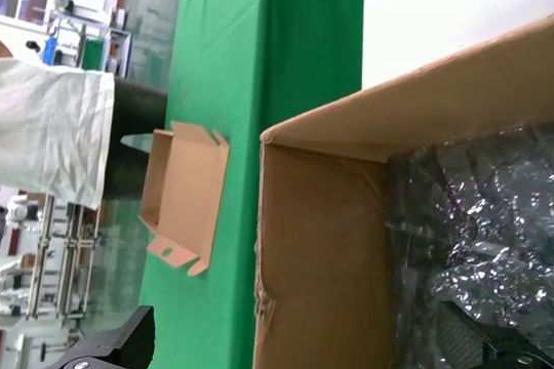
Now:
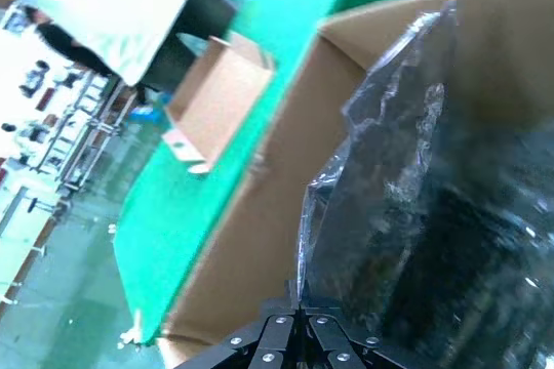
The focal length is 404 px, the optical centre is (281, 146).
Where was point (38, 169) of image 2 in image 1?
[35, 314]
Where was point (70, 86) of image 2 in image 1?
[34, 219]
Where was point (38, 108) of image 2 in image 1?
[10, 253]
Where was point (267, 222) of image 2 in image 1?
[297, 351]
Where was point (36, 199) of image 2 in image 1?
[44, 344]
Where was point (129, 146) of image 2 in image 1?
[116, 250]
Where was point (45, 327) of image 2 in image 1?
out of view
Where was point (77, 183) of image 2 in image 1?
[80, 310]
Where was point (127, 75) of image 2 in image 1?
[87, 202]
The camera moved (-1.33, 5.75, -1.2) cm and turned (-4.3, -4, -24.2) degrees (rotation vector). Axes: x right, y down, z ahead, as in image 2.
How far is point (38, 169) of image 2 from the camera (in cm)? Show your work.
Same point in image 1: (35, 314)
Lens distortion: small
Corrected for the turn = (35, 314) rotated by (4.3, 4, 24.2) degrees = (38, 172)
Shift in y = 172 - 169 = 3 px, too small to triangulate
Estimated depth: about 652.4 cm
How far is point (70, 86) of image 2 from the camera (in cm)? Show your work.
Same point in image 1: (34, 219)
Lens distortion: small
Corrected for the turn = (34, 219) rotated by (4.3, 4, 24.2) degrees = (69, 90)
Shift in y = 90 - 86 = 4 px, too small to triangulate
Estimated depth: about 697.2 cm
